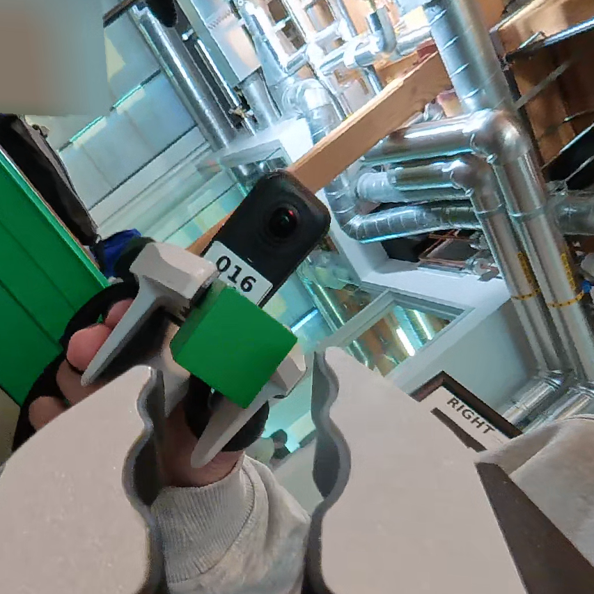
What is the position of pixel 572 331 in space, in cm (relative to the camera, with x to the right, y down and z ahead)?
(139.1, 22.4, 303.3)

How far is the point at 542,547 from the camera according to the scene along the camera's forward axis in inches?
3.02

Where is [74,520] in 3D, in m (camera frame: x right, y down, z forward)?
(-0.033, 0.033, 0.075)

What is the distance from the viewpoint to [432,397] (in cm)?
103.2

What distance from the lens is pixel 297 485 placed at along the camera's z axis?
3037 millimetres

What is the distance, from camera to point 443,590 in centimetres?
6.8

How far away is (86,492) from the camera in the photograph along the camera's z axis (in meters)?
0.08

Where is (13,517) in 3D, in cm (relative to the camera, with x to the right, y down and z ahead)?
(-4.2, 3.3, 7.5)

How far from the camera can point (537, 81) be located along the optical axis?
11.270 ft

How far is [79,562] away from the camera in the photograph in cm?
6.8

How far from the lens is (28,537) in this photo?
7.1 centimetres

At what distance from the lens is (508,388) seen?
3.50m
